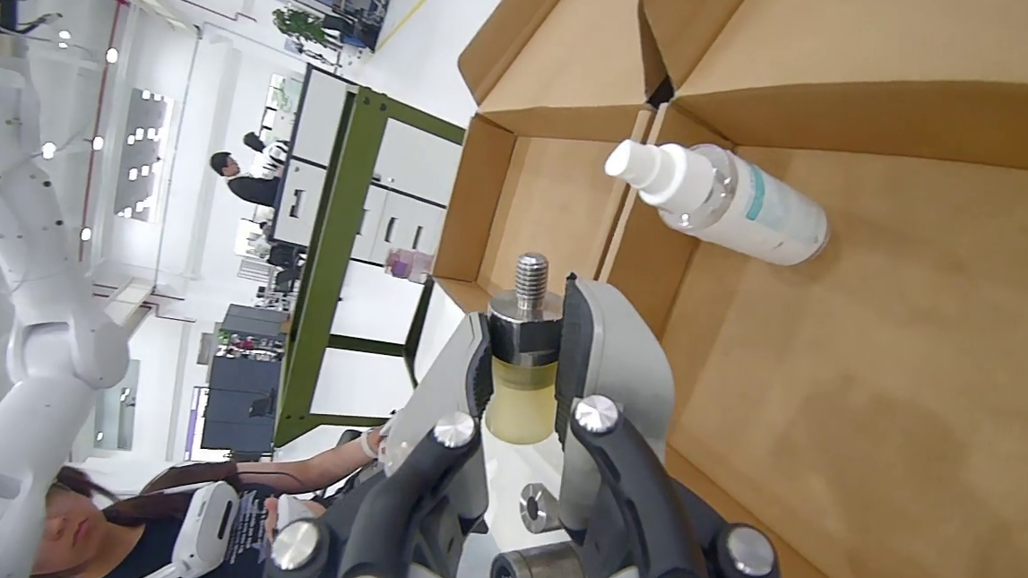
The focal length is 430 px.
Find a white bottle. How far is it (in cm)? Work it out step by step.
Position in the image: (715, 196)
Edges: (698, 237), (738, 157)
Span in pixels = √((738 − 698)² + (237 − 157)²) = 89 px
Physical span ≈ 3.8 cm
Depth = focal length × physical span / span in pixels = 430 × 3.8 / 89 = 18.4 cm
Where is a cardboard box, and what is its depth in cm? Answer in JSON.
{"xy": [906, 38], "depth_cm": 15.3}
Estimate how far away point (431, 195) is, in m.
2.101
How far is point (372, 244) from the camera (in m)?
2.067
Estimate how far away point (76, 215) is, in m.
4.888
